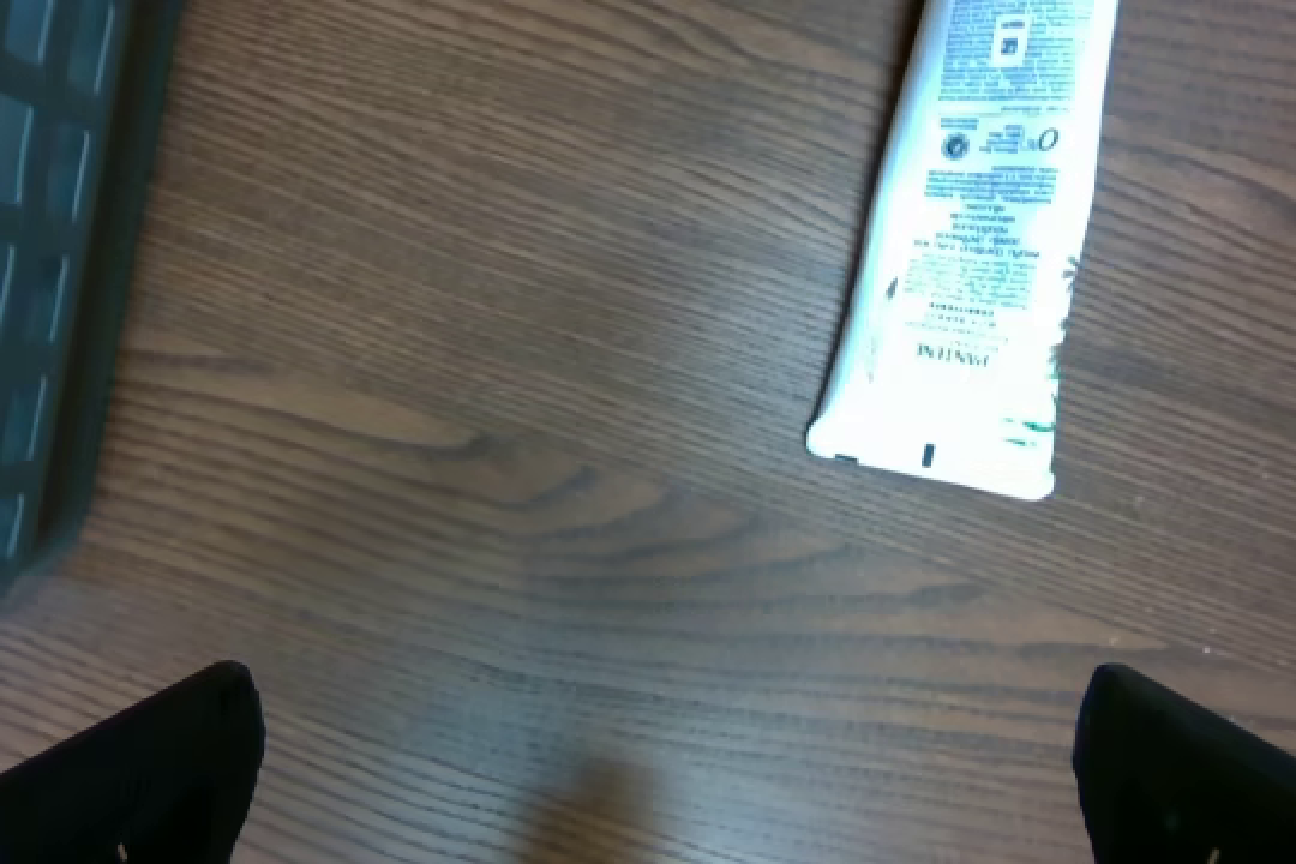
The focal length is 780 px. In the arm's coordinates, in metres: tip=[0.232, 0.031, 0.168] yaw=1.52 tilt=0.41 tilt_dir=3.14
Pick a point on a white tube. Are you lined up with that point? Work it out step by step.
White tube: pixel (937, 411)
Spot straight below the gripper: (663, 506)
Offset right in the picture ≈ 0.083 m
Offset up in the picture ≈ 0.034 m
Picture right, in the arm's axes = (cos(yaw), sin(yaw)) = (cos(1.52), sin(1.52)) = (0.051, 0.999)
Picture up, in the arm's axes = (-sin(yaw), cos(yaw)) = (-0.999, 0.051)
Move = offset right × picture right + offset up × picture up = 0.083 × (0.051, 0.999) + 0.034 × (-0.999, 0.051) = (-0.030, 0.085) m
New position = tip + move = (0.232, 0.031) + (-0.030, 0.085) = (0.202, 0.116) m
Distance to move = √((-0.030)² + 0.085²) = 0.090 m
Lined up (within 0.02 m)? 0.090 ≥ 0.02, so no
